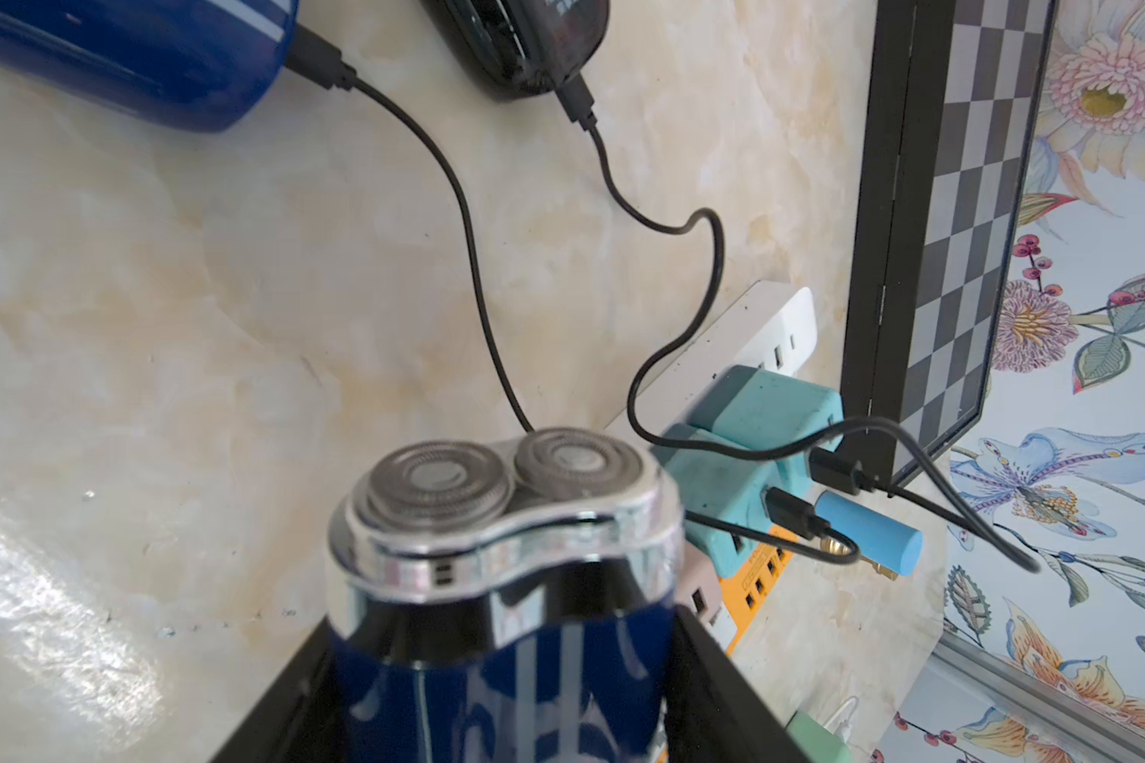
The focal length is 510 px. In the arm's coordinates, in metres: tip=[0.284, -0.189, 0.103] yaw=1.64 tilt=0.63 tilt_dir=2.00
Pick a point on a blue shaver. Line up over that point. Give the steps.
Blue shaver: at (136, 1)
Where the gripper would land: (355, 449)
Gap right in the image ≈ -0.042 m
Gap up in the image ≈ 0.107 m
Image right, in the arm's axes = (cos(yaw), sin(yaw)) = (cos(1.64), sin(1.64)) = (-0.069, 0.998)
Image up, in the arm's axes = (-sin(yaw), cos(yaw)) = (-0.998, -0.069)
Move = gap right · image right + gap up · image up = -0.042 · (-0.069, 0.998) + 0.107 · (-0.998, -0.069) = (-0.104, -0.049) m
New position = tip + move = (0.284, -0.189) + (-0.104, -0.049) = (0.180, -0.238) m
Length of the move = √((-0.104)² + (-0.049)²) = 0.115 m
Lined up to begin with (within 0.02 m)? 0.115 ≥ 0.02, so no
